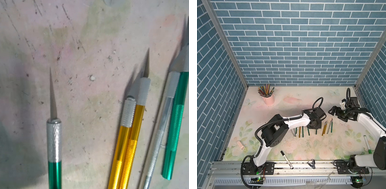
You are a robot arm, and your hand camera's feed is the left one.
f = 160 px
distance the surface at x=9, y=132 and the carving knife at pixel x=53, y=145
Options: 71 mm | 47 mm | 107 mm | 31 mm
31 mm
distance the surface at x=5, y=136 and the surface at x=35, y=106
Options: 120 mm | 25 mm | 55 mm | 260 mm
25 mm
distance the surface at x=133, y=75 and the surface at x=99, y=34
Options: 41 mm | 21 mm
41 mm
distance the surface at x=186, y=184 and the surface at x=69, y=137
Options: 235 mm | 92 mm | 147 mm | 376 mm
147 mm
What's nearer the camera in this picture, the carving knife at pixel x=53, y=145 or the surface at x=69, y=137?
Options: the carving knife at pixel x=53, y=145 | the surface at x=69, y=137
the carving knife at pixel x=53, y=145
